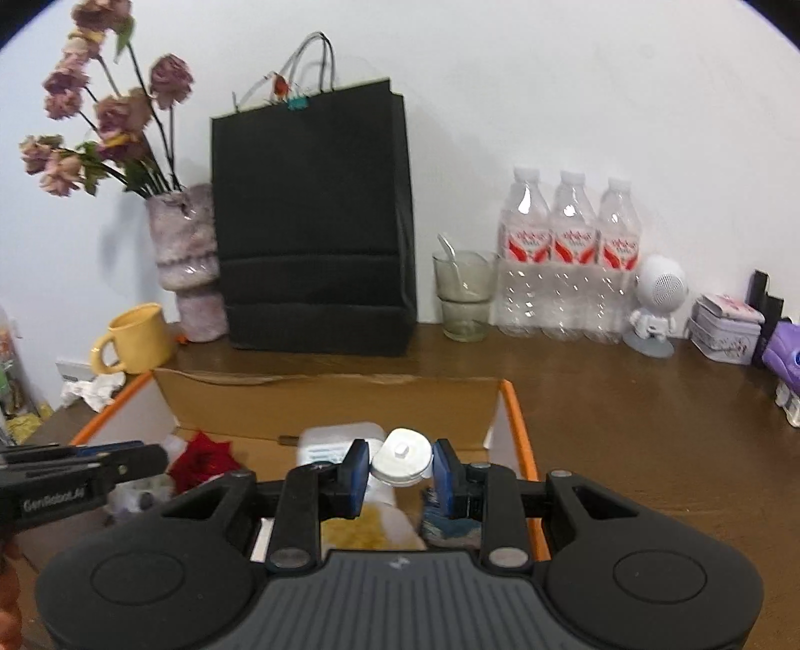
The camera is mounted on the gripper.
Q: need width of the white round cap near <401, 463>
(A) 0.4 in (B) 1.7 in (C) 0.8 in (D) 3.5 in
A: (C)
